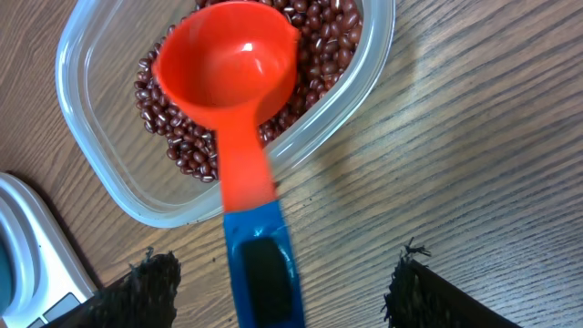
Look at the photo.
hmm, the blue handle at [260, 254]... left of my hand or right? left
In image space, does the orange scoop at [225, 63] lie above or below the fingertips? above
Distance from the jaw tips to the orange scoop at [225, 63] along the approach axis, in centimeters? 9.2 centimeters
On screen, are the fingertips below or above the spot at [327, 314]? above
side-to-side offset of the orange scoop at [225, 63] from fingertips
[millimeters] 34 millimeters left
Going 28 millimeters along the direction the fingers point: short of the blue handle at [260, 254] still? no
